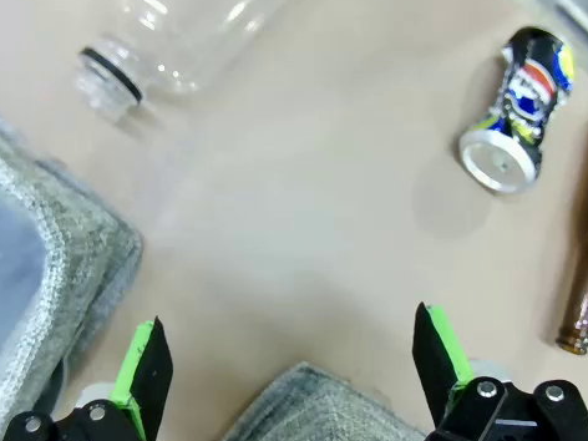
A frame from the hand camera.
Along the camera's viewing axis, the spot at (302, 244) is 9.9 inches out.
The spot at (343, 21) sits 10.6 inches from the camera.
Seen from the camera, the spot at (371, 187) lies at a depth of 10.3 inches.
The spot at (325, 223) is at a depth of 10.0 inches.
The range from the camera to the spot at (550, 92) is 9.4 inches.
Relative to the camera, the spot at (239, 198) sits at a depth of 9.8 inches.
